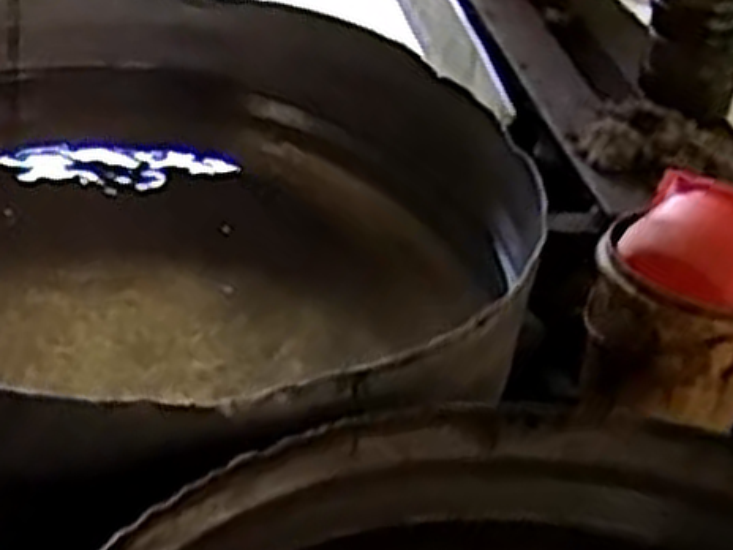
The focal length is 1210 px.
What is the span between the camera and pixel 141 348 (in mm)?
868

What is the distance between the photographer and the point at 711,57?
1578 millimetres

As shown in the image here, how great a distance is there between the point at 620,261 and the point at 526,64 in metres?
0.625

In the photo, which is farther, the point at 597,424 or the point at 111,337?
the point at 111,337

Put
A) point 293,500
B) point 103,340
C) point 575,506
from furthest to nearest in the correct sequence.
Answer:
point 103,340 > point 575,506 > point 293,500

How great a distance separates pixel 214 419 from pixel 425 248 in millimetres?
489

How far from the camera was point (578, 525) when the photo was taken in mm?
723

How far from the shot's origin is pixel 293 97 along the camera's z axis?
1161 mm

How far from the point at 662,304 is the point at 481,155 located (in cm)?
23.9

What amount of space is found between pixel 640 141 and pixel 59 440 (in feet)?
3.376

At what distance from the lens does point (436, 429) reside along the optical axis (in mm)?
678

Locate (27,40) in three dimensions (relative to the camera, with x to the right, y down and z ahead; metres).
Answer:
(-0.319, -0.221, 1.102)

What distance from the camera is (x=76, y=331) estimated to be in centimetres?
87.3

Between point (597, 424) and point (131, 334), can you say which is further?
point (131, 334)

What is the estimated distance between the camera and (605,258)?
1.199m

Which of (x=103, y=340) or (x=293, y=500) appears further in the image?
(x=103, y=340)

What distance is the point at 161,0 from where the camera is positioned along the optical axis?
112.0 centimetres

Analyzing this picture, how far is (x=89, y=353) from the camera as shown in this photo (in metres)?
0.860

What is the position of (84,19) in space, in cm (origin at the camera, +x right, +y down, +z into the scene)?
(-26.8, -24.2, 111.7)

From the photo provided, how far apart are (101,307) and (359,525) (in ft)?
1.019

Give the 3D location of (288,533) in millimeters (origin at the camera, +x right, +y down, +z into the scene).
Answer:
(-44, 139, 667)

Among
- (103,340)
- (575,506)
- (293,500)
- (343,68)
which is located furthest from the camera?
(343,68)

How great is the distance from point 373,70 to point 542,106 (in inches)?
23.01
